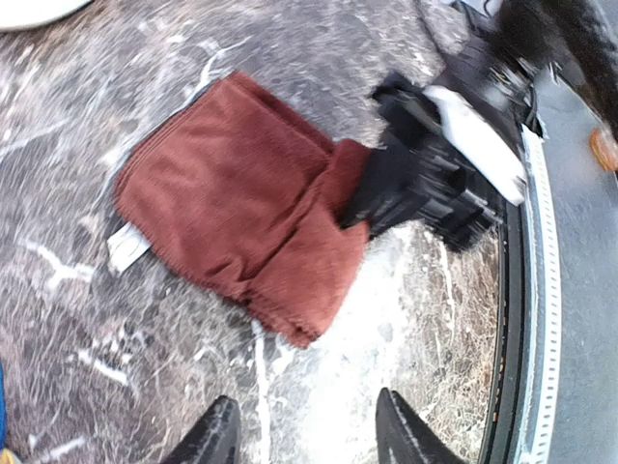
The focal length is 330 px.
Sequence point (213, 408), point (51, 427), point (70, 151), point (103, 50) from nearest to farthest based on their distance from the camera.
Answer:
point (213, 408), point (51, 427), point (70, 151), point (103, 50)

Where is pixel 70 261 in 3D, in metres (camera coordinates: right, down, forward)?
(-0.157, 0.019, 0.188)

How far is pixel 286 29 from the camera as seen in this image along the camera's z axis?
320 mm

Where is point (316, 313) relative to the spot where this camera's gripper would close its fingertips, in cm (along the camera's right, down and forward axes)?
(0.6, -0.9, 9.0)

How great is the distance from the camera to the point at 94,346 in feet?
0.580

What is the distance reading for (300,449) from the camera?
0.637 ft

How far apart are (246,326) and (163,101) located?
0.192 metres

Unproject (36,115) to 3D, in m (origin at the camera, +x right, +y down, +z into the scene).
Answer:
(-0.226, -0.100, 0.208)

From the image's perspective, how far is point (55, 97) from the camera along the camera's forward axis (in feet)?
0.716

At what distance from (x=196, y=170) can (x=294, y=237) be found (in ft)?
0.287

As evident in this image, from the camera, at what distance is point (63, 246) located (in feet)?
0.621

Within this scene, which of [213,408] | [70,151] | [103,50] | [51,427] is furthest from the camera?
[103,50]

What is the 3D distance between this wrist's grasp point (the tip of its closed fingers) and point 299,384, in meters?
0.127

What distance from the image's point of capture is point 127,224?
0.209 metres

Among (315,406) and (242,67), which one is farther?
(242,67)

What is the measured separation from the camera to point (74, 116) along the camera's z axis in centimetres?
21.9

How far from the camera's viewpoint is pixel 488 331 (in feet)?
0.886

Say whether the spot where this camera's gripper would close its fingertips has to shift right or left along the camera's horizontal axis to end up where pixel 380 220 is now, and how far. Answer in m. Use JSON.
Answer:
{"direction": "right", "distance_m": 0.047}

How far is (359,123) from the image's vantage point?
0.300 m

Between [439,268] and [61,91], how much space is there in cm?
37.3

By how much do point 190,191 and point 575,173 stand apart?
0.592 meters

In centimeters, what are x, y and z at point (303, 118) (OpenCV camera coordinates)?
(0.3, -10.1, 28.2)

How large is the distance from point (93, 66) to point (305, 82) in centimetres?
20.6

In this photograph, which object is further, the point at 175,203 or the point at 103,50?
the point at 103,50

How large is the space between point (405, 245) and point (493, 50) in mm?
169

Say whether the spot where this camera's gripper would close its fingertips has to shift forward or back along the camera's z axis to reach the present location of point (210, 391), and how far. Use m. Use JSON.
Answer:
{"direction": "forward", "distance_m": 0.099}

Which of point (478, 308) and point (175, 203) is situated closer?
point (175, 203)
